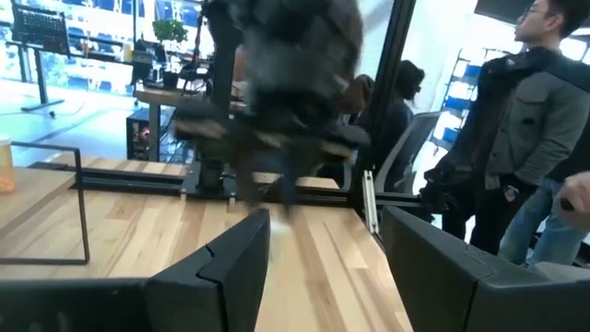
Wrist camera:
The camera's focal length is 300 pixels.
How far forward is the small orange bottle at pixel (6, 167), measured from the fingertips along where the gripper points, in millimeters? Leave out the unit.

200

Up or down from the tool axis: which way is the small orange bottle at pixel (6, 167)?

down

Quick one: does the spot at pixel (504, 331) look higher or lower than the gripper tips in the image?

lower

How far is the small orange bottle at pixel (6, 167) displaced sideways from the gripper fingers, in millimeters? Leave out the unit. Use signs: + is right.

-322

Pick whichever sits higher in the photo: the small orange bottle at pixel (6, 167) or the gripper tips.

the small orange bottle at pixel (6, 167)

